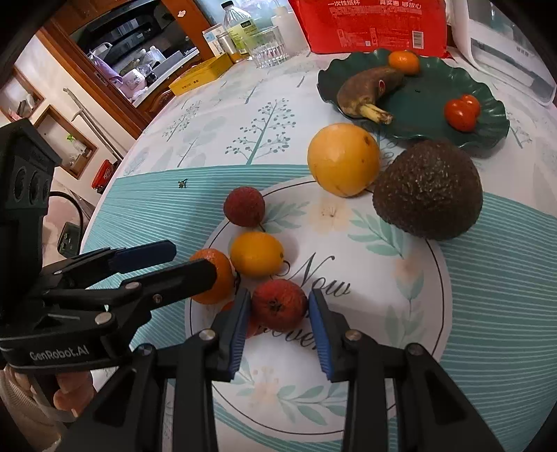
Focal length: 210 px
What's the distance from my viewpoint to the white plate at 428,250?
0.118 m

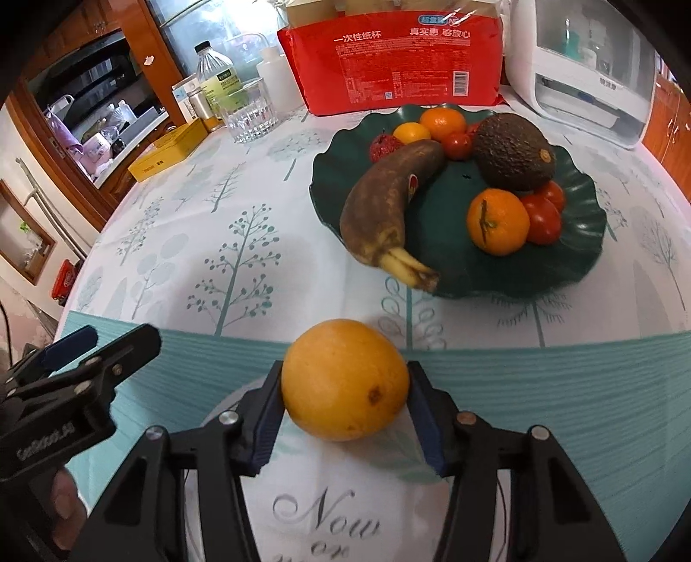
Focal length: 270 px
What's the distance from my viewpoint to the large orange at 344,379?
0.086 m

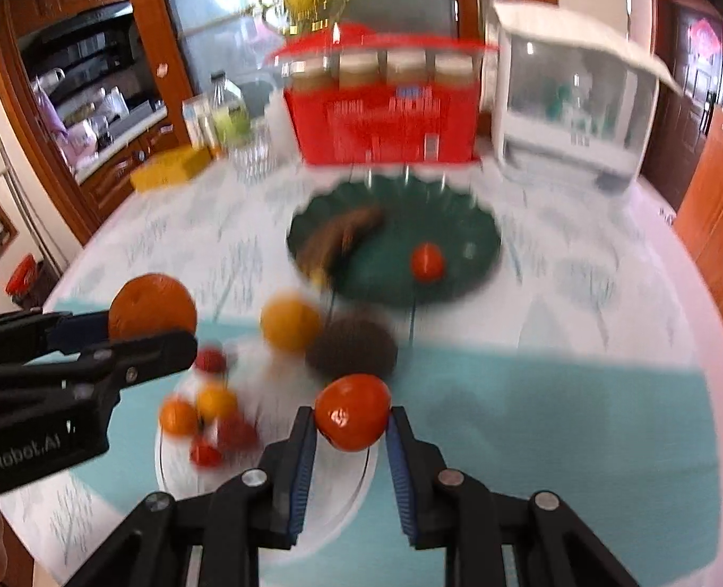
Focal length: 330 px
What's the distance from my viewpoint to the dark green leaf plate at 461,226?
0.371 m

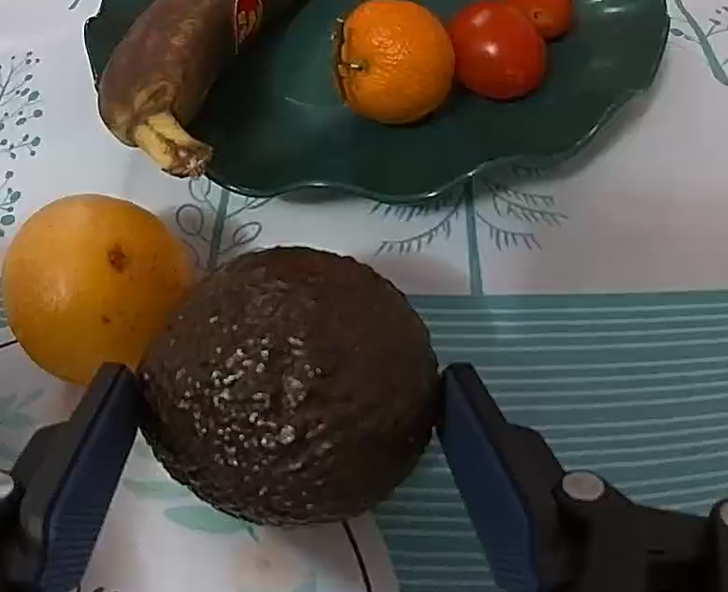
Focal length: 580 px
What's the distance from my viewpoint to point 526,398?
0.149 m

